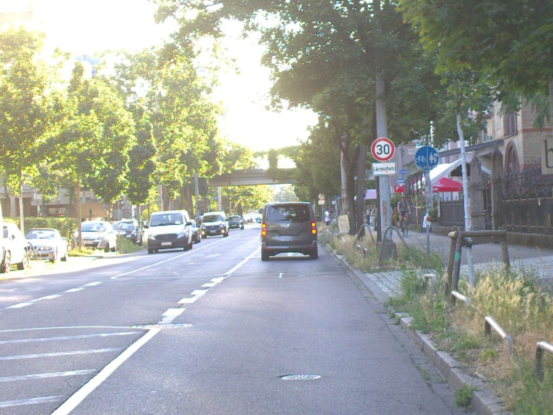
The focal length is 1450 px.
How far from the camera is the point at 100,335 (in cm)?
1794

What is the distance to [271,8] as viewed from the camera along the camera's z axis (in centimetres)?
3600

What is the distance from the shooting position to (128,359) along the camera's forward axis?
1491 cm

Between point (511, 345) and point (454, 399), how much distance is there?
1728mm

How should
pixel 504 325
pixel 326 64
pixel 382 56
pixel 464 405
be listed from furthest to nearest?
pixel 382 56
pixel 326 64
pixel 504 325
pixel 464 405

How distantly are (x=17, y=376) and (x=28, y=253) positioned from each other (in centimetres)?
3394

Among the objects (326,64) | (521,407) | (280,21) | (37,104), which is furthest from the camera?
(37,104)

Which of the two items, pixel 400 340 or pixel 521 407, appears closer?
pixel 521 407

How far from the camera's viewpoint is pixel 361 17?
34476 mm

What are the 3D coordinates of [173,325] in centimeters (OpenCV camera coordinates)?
(-137, 156, 1936)

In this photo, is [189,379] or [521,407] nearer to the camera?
[521,407]

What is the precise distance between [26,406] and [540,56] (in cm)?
477

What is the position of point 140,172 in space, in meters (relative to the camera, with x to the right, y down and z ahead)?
(-7.10, -1.82, 75.71)

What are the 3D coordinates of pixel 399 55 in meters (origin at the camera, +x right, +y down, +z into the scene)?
(3.00, -3.67, 35.45)

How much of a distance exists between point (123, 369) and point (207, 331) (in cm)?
442

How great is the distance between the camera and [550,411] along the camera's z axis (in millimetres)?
8929

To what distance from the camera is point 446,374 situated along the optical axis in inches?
534

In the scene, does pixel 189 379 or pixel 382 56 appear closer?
pixel 189 379

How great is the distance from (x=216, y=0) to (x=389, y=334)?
21222mm

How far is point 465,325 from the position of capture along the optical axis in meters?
15.6

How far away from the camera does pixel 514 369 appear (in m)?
11.5

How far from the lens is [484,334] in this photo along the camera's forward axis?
46.5 ft

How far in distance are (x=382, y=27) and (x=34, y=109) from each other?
18.6m
